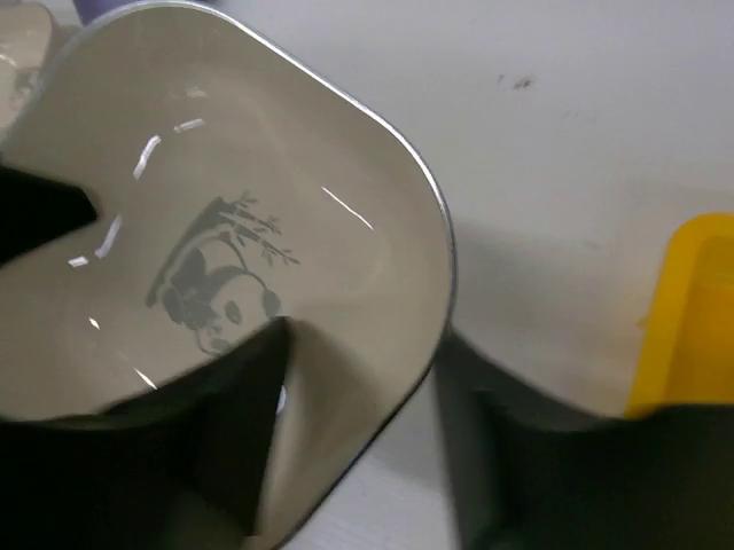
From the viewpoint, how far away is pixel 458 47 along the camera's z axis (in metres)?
0.322

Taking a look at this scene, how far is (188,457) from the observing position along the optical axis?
0.218 feet

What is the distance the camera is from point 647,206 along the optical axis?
10.29 inches

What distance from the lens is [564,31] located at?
30.0cm

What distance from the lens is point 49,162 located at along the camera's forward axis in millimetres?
151

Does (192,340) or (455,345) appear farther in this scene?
(192,340)

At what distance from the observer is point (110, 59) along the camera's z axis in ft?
0.451

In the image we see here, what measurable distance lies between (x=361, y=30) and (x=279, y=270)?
10.97 inches

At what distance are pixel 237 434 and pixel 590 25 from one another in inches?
13.01

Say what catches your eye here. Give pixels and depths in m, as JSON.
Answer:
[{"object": "yellow plastic bin", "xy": [700, 309], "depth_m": 0.240}, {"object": "plate", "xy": [287, 149], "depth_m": 0.146}]

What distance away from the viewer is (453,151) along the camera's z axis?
0.306 metres

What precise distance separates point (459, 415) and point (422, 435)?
7.77 inches

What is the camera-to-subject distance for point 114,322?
16.5 centimetres

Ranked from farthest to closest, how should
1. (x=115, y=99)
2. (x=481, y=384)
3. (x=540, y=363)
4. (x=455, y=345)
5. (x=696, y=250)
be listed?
(x=540, y=363) → (x=696, y=250) → (x=115, y=99) → (x=455, y=345) → (x=481, y=384)

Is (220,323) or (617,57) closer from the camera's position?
(220,323)

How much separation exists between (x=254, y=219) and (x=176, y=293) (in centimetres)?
4.1

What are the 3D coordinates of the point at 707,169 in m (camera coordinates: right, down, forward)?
(0.190, -0.059, 0.256)

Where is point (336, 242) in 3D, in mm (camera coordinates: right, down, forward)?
(-13, -9, 142)
